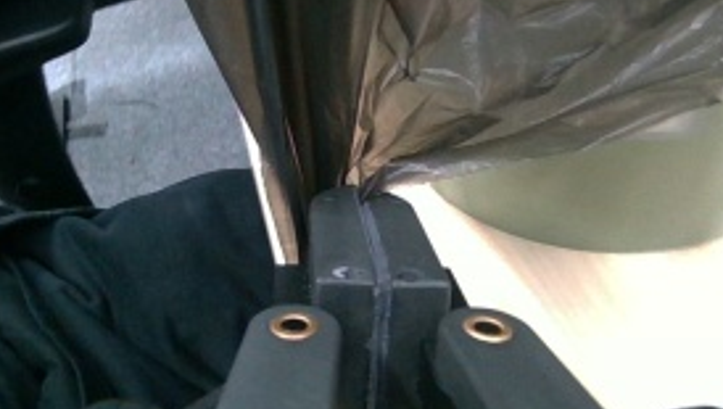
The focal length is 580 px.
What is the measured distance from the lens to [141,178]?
3.859ft

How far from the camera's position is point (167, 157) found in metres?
1.197

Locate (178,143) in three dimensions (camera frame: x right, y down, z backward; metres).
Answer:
(-0.399, -0.132, -1.211)

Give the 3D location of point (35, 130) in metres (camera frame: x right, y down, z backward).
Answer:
(-0.242, -0.055, -0.400)

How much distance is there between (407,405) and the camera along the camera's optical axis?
0.083m

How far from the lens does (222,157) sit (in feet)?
3.835

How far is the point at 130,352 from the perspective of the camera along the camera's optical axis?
301mm

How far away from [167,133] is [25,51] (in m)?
0.936

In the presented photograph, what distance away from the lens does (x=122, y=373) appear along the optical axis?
11.52 inches

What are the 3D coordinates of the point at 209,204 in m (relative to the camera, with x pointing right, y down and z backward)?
(-0.095, 0.000, -0.349)

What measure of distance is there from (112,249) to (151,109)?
1.041 meters

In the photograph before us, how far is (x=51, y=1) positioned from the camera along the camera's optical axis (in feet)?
1.099

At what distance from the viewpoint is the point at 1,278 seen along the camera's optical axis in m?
0.305

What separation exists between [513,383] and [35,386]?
0.289 meters

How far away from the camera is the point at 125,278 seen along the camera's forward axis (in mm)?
324
